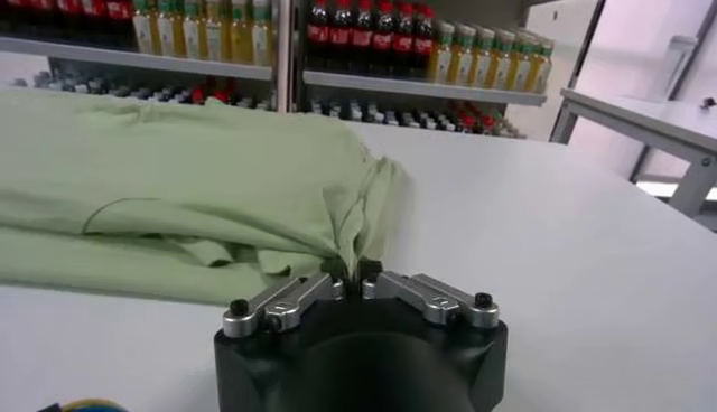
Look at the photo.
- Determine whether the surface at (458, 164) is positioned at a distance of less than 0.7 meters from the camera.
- yes
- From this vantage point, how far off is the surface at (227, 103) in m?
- 1.258 meters
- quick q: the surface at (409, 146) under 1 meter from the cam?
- yes
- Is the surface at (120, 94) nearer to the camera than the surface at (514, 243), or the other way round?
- the surface at (514, 243)
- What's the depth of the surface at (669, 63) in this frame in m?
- 1.111 meters
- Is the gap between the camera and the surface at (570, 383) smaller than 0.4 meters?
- yes
